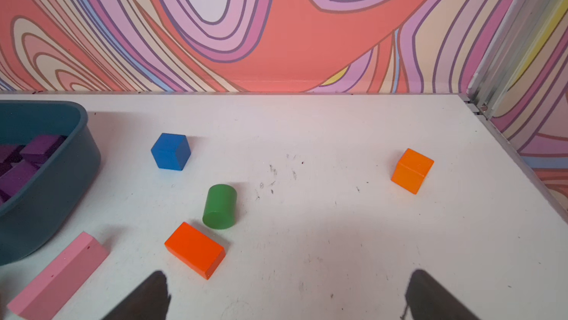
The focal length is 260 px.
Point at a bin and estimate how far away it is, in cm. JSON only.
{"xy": [43, 204], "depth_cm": 23.4}
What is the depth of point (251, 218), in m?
0.267
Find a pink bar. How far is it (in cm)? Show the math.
Location: (58, 278)
Endpoints: (46, 267), (73, 294)
Size in the image = √((73 − 46)² + (294 − 267)²) = 38 px
Real size ≈ 3.1 cm
Depth = focal length × real size / size in the image = 260 × 3.1 / 38 = 21.2 cm
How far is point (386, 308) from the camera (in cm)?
21.0
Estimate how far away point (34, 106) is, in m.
0.299
